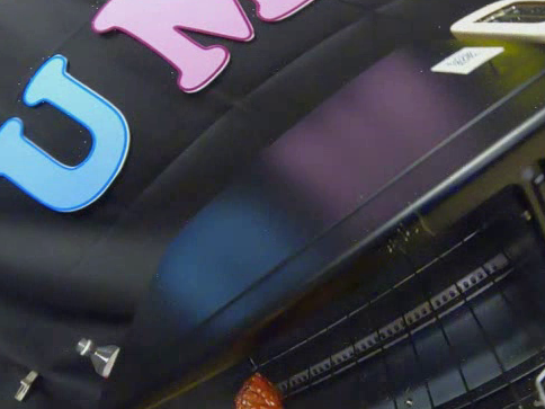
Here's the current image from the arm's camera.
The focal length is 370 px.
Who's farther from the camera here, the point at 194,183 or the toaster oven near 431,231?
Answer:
The point at 194,183.
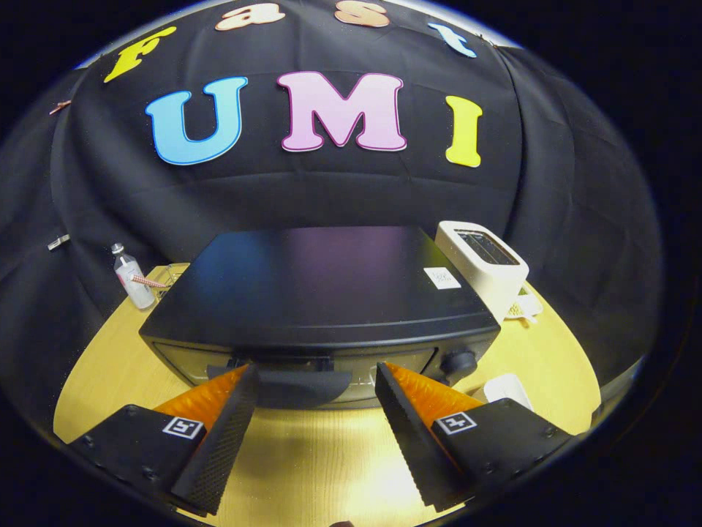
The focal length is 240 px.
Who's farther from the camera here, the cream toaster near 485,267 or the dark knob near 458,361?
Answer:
The cream toaster.
